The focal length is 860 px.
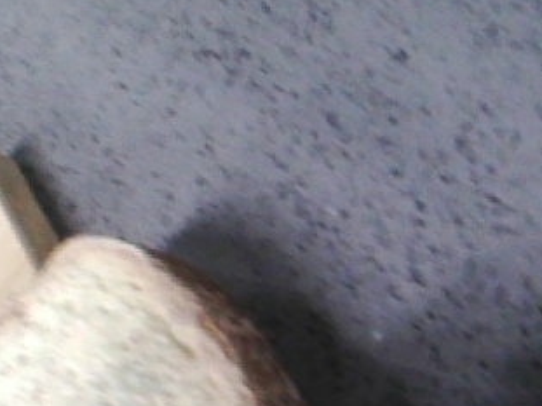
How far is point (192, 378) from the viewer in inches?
6.19

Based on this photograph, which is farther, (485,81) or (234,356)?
(485,81)

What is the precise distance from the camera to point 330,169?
19.5 cm

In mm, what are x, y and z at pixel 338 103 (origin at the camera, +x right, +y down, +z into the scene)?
(16, -23, 200)

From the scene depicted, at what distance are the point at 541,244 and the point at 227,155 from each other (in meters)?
0.08

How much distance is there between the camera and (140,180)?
0.23 meters

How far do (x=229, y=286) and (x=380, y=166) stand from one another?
4.6 centimetres

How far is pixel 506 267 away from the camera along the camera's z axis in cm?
16.3

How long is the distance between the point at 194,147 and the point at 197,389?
0.273 feet

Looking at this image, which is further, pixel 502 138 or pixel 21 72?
pixel 21 72

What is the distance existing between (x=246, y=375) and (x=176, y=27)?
0.12 meters

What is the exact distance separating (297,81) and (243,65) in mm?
19

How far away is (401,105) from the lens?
0.620ft

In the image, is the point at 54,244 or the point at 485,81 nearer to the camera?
the point at 485,81

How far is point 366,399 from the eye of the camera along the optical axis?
0.564 ft

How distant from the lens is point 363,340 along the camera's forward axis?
0.18m

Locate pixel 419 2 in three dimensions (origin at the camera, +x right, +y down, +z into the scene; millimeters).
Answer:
(33, -44, 195)

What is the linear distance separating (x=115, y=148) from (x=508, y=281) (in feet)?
0.40

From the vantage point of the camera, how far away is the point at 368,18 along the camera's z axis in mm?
202

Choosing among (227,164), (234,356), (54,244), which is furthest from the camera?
(54,244)

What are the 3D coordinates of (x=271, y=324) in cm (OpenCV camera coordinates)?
(0.0, 2.7, 19.1)

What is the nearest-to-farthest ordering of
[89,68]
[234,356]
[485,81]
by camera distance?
[234,356] → [485,81] → [89,68]

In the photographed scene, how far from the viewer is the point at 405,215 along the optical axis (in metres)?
0.18
